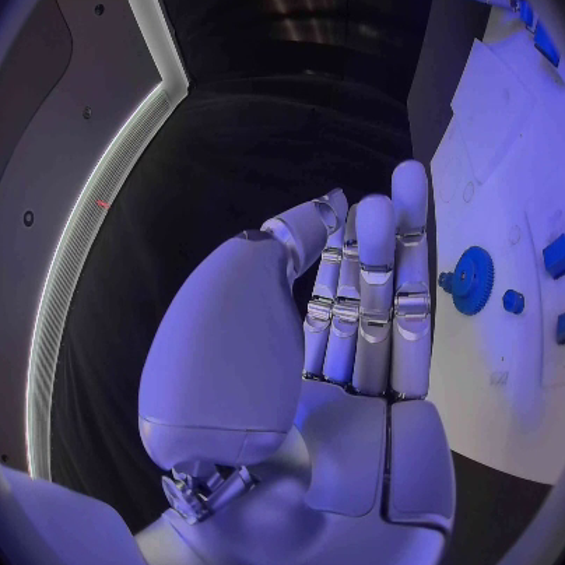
Which of the surface at column 265, row 169 and the surface at column 238, row 108 is the camera farther from?
The surface at column 238, row 108
The surface at column 434, row 211 further away than the surface at column 139, row 288? Yes or no?
No
Estimate depth: the surface at column 270, row 84. Measure in centimetres.
104.7 centimetres
The surface at column 144, row 276 — depth in centimetres?
79.4 centimetres
